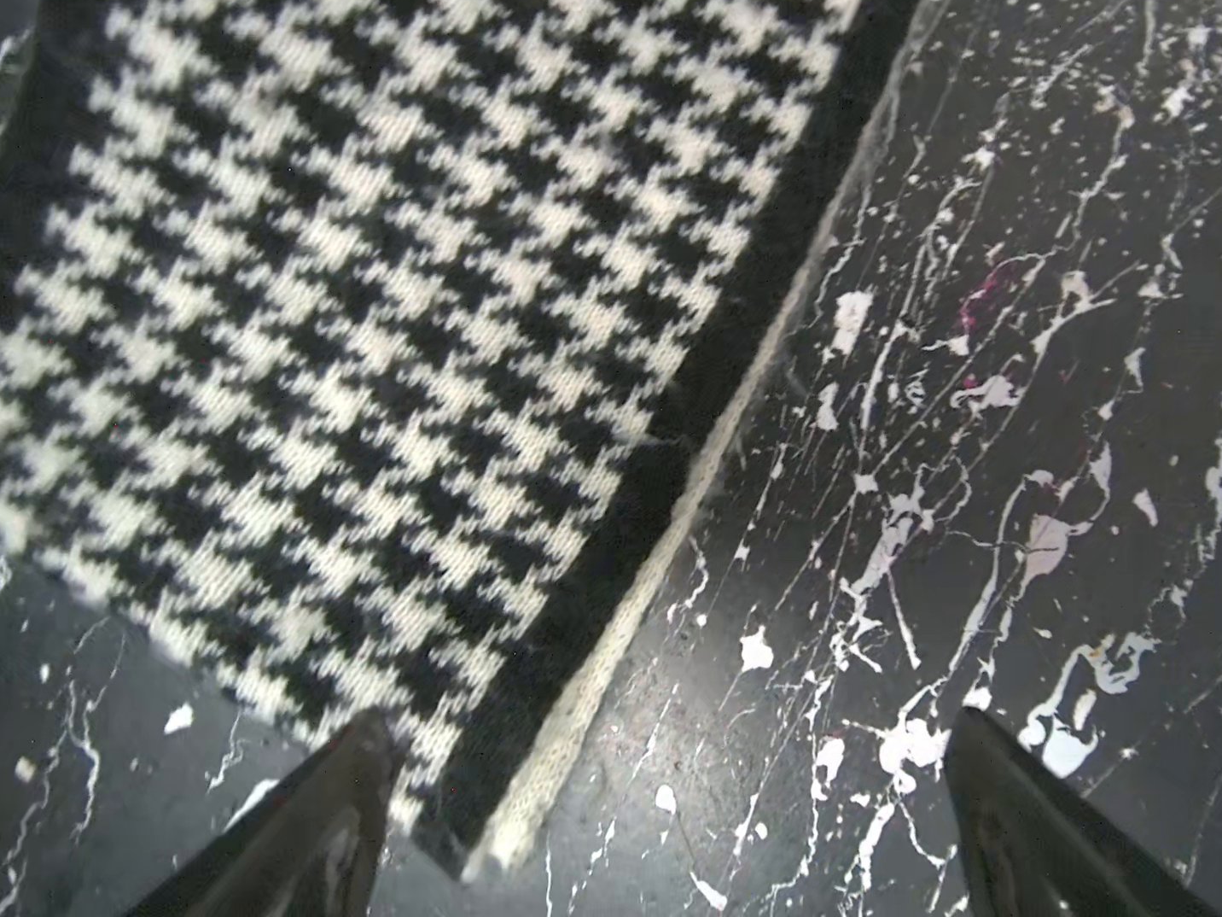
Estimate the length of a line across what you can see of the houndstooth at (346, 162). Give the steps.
Physical span ~ 19.7 cm
Edge pixels: (99, 14), (680, 363)
Span in the image = sqrt((680 - 99)**2 + (363 - 14)**2) = 678 px
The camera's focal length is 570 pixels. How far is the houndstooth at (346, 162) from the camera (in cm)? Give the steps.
Distance from the camera = focal length * physical span / span in the image = 570 * 19.7 / 678 = 16.6 cm
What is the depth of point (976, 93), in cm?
18.9
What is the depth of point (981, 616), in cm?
18.4
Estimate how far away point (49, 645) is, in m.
0.175
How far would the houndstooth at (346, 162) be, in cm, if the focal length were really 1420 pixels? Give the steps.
Distance from the camera = focal length * physical span / span in the image = 1420 * 19.7 / 678 = 41.3 cm
